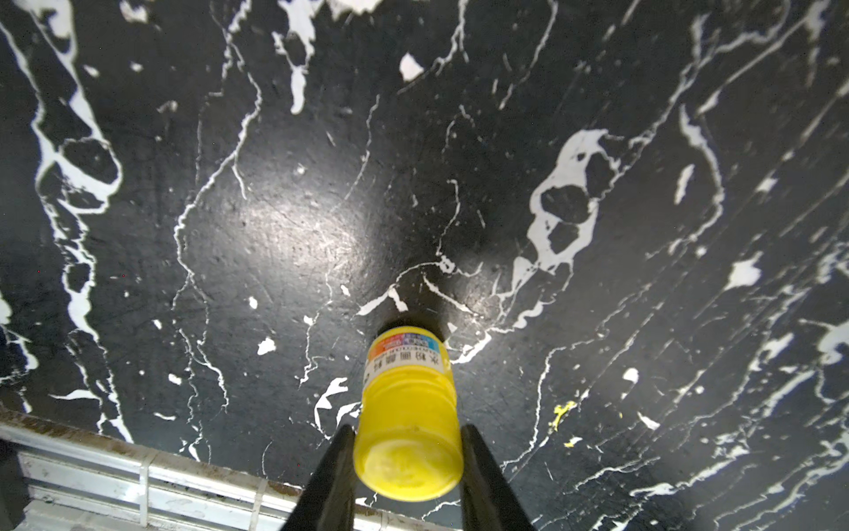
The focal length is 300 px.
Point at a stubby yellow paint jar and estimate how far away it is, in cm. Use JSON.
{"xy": [408, 450], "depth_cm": 7.8}
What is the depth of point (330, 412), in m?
0.138
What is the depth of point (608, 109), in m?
0.086
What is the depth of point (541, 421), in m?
0.137
